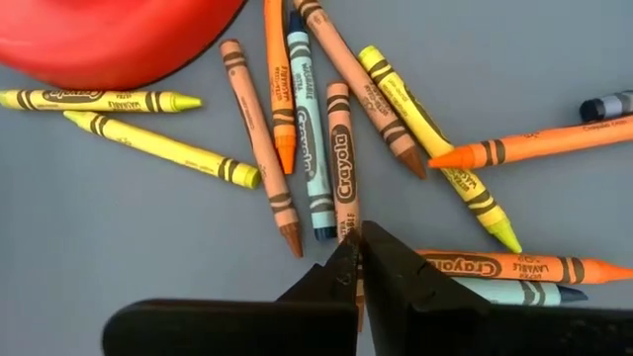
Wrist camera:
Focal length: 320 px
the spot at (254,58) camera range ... 5.2 inches
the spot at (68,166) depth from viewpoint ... 5.5 inches
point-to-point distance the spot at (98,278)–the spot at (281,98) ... 4.2 inches
